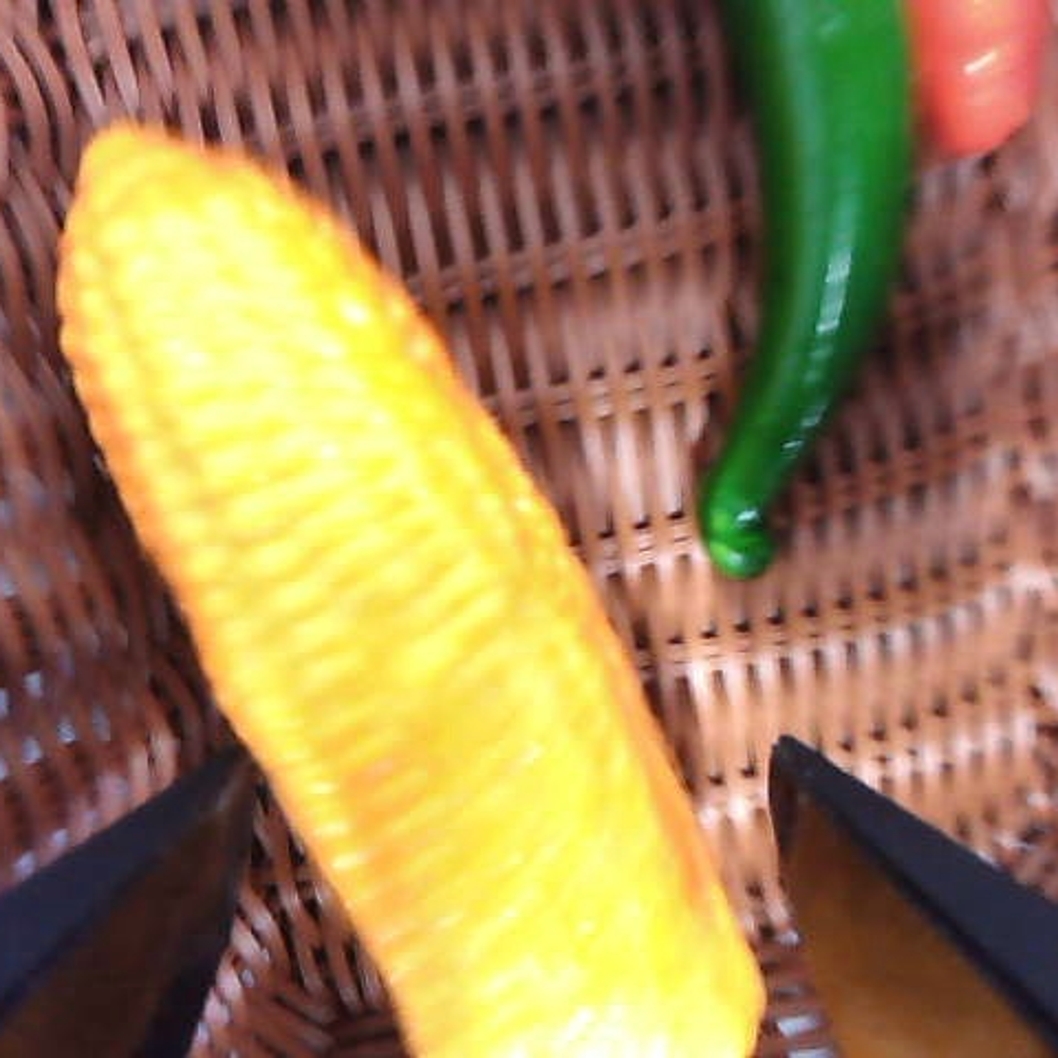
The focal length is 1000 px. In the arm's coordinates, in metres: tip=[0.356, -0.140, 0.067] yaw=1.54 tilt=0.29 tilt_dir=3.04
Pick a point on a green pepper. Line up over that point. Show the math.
Green pepper: at (807, 289)
Where the gripper would land: (522, 770)
Gap right in the picture ≈ 0.039 m
Gap up in the picture ≈ 0.060 m
Picture right, in the arm's axes = (cos(yaw), sin(yaw)) = (cos(1.54), sin(1.54)) = (0.031, 1.000)
Picture up, in the arm's axes = (-sin(yaw), cos(yaw)) = (-1.000, 0.031)
Move = gap right × picture right + gap up × picture up = 0.039 × (0.031, 1.000) + 0.060 × (-1.000, 0.031) = (-0.059, 0.041) m
Goal = tip + move = (0.356, -0.140) + (-0.059, 0.041) = (0.297, -0.099) m
Distance to move = √((-0.059)² + 0.041²) = 0.072 m
Already lined up (within 0.02 m)? 0.072 ≥ 0.02, so no
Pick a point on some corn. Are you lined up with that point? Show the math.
Corn: at (413, 664)
Where the gripper would land: (522, 770)
Gap right in the picture ≈ -0.011 m
Gap up in the picture ≈ 0.016 m
Picture right, in the arm's axes = (cos(yaw), sin(yaw)) = (cos(1.54), sin(1.54)) = (0.031, 1.000)
Picture up, in the arm's axes = (-sin(yaw), cos(yaw)) = (-1.000, 0.031)
Move = gap right × picture right + gap up × picture up = -0.011 × (0.031, 1.000) + 0.016 × (-1.000, 0.031) = (-0.016, -0.011) m
Goal = tip + move = (0.356, -0.140) + (-0.016, -0.011) = (0.340, -0.151) m
Distance to move = √((-0.016)² + (-0.011)²) = 0.019 m
Lined up (within 0.02 m)? 0.019 < 0.02, so yes
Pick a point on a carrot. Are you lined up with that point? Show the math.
Carrot: at (973, 67)
Where the gripper would land: (522, 770)
Gap right in the picture ≈ 0.061 m
Gap up in the picture ≈ 0.089 m
Picture right, in the arm's axes = (cos(yaw), sin(yaw)) = (cos(1.54), sin(1.54)) = (0.031, 1.000)
Picture up, in the arm's axes = (-sin(yaw), cos(yaw)) = (-1.000, 0.031)
Move = gap right × picture right + gap up × picture up = 0.061 × (0.031, 1.000) + 0.089 × (-1.000, 0.031) = (-0.087, 0.064) m
Goal = tip + move = (0.356, -0.140) + (-0.087, 0.064) = (0.269, -0.076) m
Distance to move = √((-0.087)² + 0.064²) = 0.108 m
Lined up (within 0.02 m)? 0.108 ≥ 0.02, so no
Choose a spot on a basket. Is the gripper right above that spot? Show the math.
Basket: at (457, 221)
Where the gripper would land: (522, 770)
Gap right in the picture ≈ -0.007 m
Gap up in the picture ≈ 0.074 m
Picture right, in the arm's axes = (cos(yaw), sin(yaw)) = (cos(1.54), sin(1.54)) = (0.031, 1.000)
Picture up, in the arm's axes = (-sin(yaw), cos(yaw)) = (-1.000, 0.031)
Move = gap right × picture right + gap up × picture up = -0.007 × (0.031, 1.000) + 0.074 × (-1.000, 0.031) = (-0.074, -0.005) m
Goal = tip + move = (0.356, -0.140) + (-0.074, -0.005) = (0.282, -0.145) m
Distance to move = √((-0.074)² + (-0.005)²) = 0.074 m
Lined up (within 0.02 m)? 0.074 ≥ 0.02, so no
